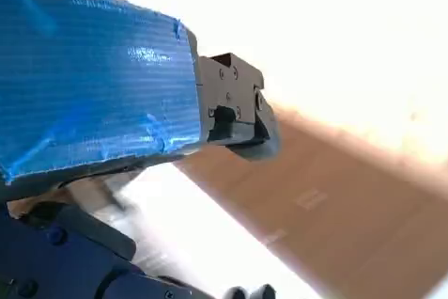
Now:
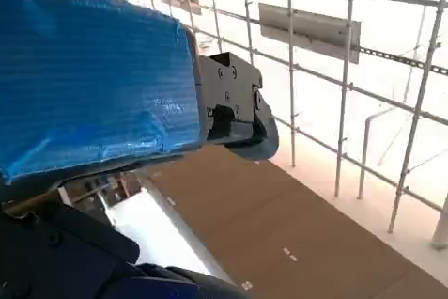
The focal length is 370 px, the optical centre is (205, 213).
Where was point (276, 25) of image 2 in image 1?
out of view
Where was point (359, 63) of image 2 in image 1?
out of view
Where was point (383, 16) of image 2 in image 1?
out of view
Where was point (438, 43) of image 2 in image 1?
out of view
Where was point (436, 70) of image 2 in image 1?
out of view
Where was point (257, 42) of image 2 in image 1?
out of view
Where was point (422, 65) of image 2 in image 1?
out of view
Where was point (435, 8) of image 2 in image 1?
out of view
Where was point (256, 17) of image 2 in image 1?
out of view
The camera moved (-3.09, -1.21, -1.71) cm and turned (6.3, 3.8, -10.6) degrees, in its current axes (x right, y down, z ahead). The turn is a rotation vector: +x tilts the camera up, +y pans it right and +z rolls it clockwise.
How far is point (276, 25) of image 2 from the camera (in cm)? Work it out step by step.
Same point in image 1: out of view, so can't triangulate
Depth by eye: about 338.1 cm
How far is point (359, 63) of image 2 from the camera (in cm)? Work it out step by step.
Same point in image 1: out of view, so can't triangulate
Depth by eye: about 284.7 cm
